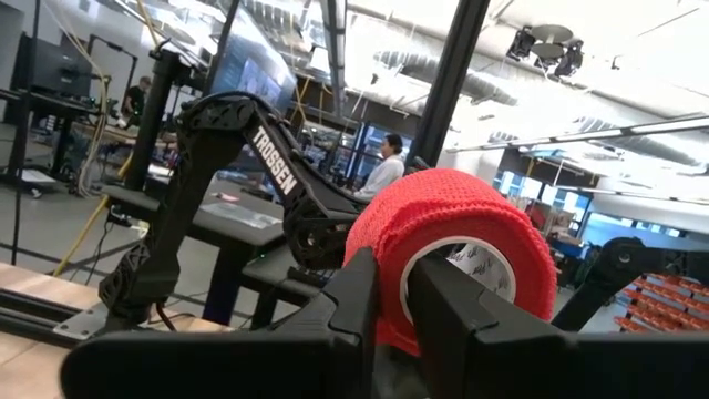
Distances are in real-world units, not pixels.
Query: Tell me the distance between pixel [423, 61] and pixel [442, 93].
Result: 455.8 centimeters
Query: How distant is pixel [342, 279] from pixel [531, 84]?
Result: 554.6 centimeters
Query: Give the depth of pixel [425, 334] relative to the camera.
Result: 8.2 centimeters
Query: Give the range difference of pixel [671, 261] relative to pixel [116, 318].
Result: -8.1 centimeters
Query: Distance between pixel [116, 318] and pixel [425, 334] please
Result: 61.6 centimeters
